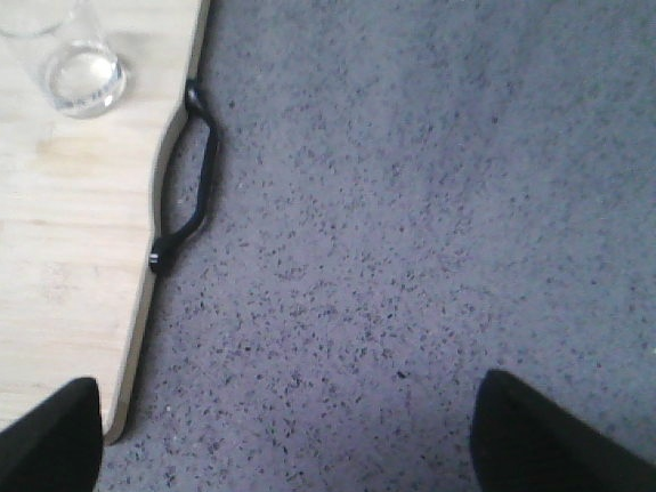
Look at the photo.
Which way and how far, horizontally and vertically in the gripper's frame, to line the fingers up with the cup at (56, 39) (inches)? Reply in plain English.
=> Shift 4 inches to the left and 3 inches up.
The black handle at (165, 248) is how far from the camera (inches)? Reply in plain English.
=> Around 11 inches.
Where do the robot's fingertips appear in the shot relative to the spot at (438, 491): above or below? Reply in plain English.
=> In the shot, the robot's fingertips are above the spot at (438, 491).
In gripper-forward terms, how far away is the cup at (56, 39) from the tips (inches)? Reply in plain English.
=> 7 inches ahead.
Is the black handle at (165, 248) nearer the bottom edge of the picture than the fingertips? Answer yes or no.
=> No.
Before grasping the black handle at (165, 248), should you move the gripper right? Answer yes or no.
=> No
